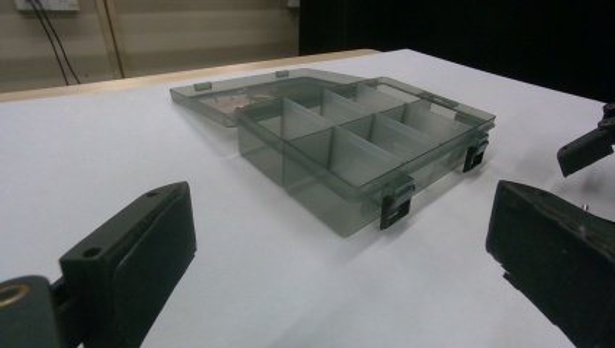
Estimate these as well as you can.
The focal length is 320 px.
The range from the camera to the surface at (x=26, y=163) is 9 inches.
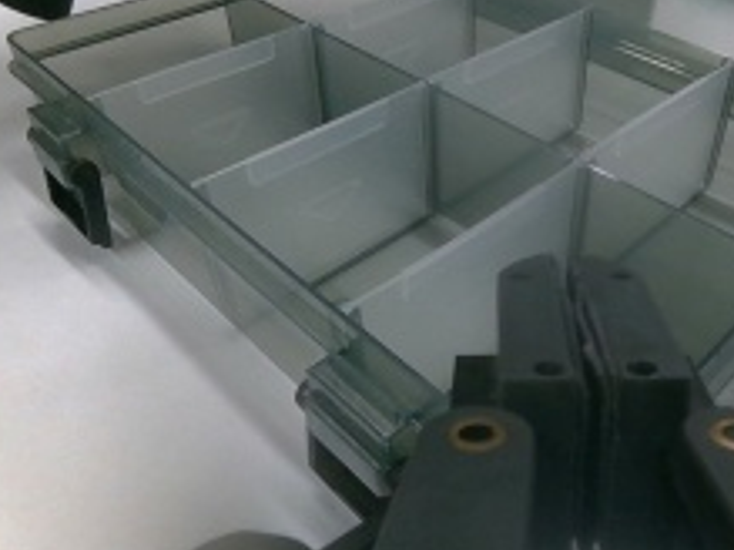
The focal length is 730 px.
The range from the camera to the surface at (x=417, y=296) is 5 inches.
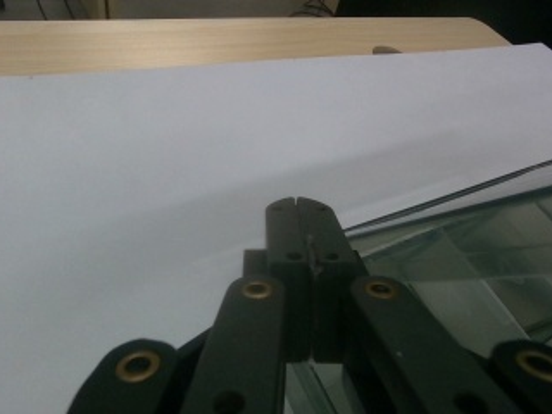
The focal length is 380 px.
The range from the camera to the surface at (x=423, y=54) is 16 inches.
